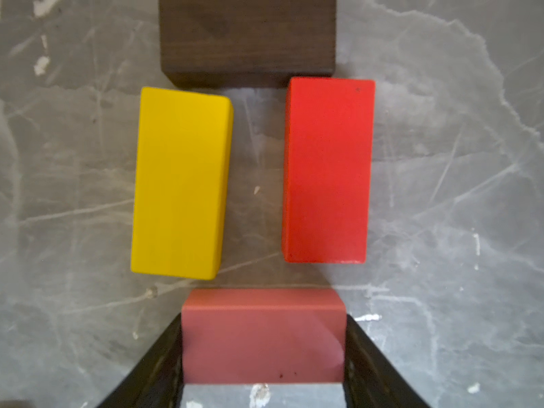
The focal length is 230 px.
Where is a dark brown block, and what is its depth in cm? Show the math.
Location: (229, 43)
Opposite edges: (160, 43), (335, 43)
Span in the image = 335 − 160 = 175 px
True span ≈ 5.8 cm
Distance = focal length × true span ÷ span in the image = 230 × 5.8 ÷ 175 = 7.6 cm
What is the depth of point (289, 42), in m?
0.077
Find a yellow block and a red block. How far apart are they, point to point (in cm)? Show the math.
Yellow block: pixel (186, 121), depth ≈ 7.7 cm
Red block: pixel (329, 109), depth ≈ 7.8 cm
Offset across the image ≈ 4.9 cm
Depth offset = 7.8 − 7.7 = 0.1 cm
Straight-line distance = √(offset across the image² + depth offset²) = √(4.9² + 0.1²) = 4.9 cm
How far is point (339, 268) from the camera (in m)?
0.097
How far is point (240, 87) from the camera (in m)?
0.090
